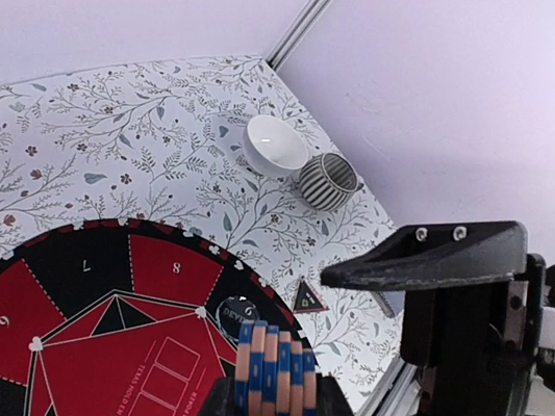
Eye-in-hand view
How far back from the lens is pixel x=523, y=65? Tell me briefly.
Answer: Pixel x=523, y=65 lies at roughly 54 centimeters from the camera.
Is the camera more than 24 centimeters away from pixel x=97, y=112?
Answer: Yes.
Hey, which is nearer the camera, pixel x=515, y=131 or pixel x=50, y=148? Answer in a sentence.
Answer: When pixel x=515, y=131 and pixel x=50, y=148 are compared by distance to the camera, the closer is pixel x=50, y=148.
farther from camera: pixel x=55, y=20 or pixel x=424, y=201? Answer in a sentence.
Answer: Comparing pixel x=424, y=201 and pixel x=55, y=20, the more distant object is pixel x=424, y=201.
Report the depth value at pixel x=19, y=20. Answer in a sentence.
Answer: From the viewpoint of this photo, pixel x=19, y=20 is 34 centimeters away.
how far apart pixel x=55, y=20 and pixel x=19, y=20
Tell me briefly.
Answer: The straight-line distance between pixel x=55, y=20 and pixel x=19, y=20 is 6 centimeters.
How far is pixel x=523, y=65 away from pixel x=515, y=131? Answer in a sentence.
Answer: The actual distance between pixel x=523, y=65 and pixel x=515, y=131 is close to 14 centimeters.
